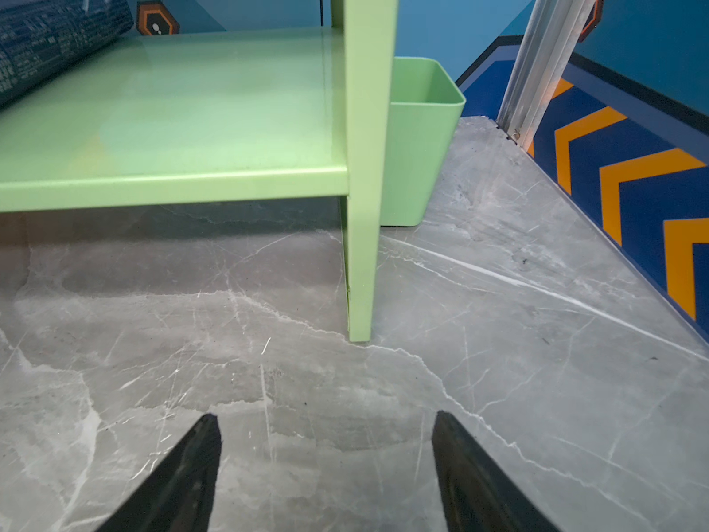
Which one's further back, the spot at pixel (633, 494) or the spot at pixel (44, 284)?
[A] the spot at pixel (44, 284)
[B] the spot at pixel (633, 494)
=> [A] the spot at pixel (44, 284)
Tell me how far into the scene the spot at pixel (108, 50) sits, measured from the camera.
[A] 38.5 cm
[B] 13.8 cm
[C] 27.3 cm
[D] 19.4 cm
=> [D] 19.4 cm
Calculate the distance from the spot at pixel (422, 484) to the spot at pixel (108, 50).
[A] 151.8 cm
[B] 14.9 cm
[C] 32.3 cm
[D] 70.0 cm
=> [C] 32.3 cm
